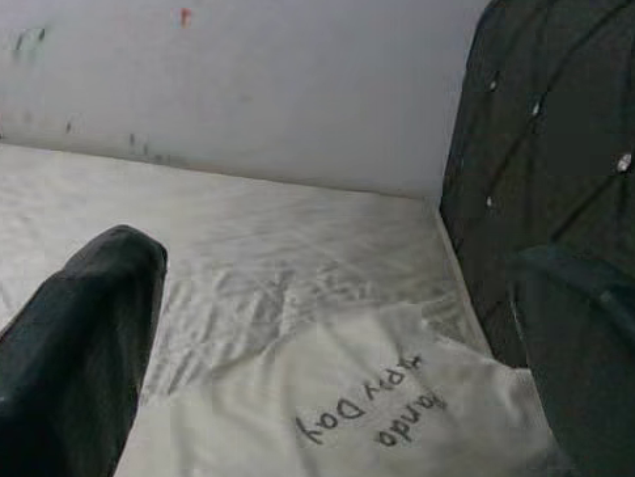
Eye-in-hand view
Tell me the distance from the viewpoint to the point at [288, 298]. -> 89.3 cm
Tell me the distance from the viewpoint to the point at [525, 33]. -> 86.2 cm
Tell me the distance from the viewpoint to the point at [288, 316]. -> 84.6 cm
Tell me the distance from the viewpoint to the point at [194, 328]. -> 79.0 cm
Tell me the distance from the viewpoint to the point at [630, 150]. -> 50.1 cm
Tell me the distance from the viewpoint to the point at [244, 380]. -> 48.8 cm
